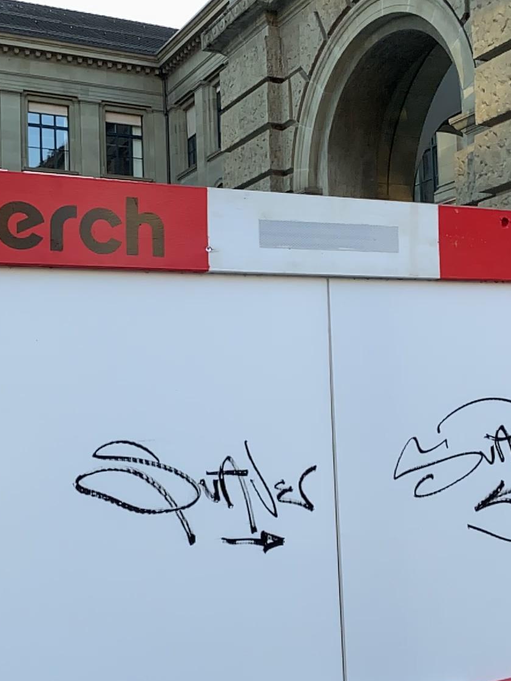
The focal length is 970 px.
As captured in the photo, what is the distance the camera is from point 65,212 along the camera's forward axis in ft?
5.15

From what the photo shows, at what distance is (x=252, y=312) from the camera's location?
1733mm

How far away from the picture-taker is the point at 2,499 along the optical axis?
151 centimetres

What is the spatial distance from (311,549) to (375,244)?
577 millimetres

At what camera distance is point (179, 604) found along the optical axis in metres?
1.63

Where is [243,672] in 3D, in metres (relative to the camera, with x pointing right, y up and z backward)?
(-0.02, -0.57, -1.67)

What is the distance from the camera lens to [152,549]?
5.30 feet

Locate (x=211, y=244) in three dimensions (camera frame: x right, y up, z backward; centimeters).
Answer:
(-8, 17, -169)

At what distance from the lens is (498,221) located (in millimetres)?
1968

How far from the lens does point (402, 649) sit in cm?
182

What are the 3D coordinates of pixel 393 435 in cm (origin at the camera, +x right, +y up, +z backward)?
(26, -18, -184)

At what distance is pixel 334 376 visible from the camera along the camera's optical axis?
70.8 inches

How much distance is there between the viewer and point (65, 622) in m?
1.54

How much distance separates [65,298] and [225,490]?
1.39ft
